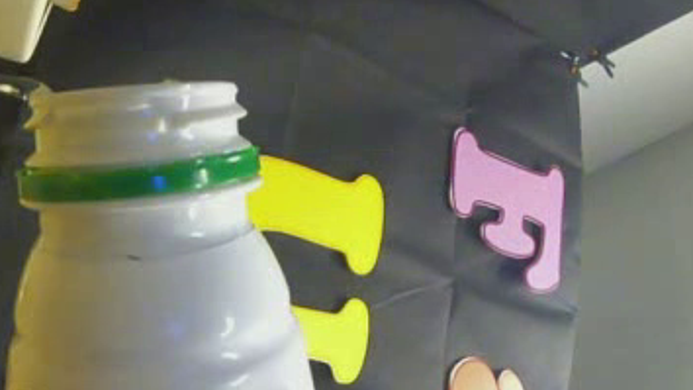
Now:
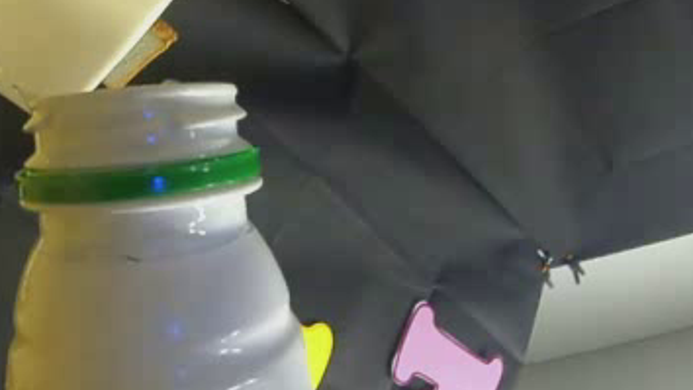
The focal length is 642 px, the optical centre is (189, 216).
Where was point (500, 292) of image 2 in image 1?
[536, 102]
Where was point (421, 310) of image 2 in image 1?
[462, 137]
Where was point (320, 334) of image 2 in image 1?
[369, 190]
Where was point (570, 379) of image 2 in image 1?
[647, 170]
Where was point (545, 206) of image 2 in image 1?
[551, 8]
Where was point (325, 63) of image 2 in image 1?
out of view
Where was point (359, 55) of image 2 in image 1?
out of view
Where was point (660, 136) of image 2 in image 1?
out of view
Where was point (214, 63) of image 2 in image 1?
out of view
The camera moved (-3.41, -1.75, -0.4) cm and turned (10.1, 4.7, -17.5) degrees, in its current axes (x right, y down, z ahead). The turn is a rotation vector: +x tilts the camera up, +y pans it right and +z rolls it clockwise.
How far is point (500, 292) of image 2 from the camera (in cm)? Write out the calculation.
In image 1: (536, 102)
Lens distortion: too large to triangulate
Estimated depth ≈ 151.8 cm
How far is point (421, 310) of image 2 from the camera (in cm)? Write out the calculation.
In image 1: (462, 137)
Lens distortion: too large to triangulate
Estimated depth ≈ 131.9 cm
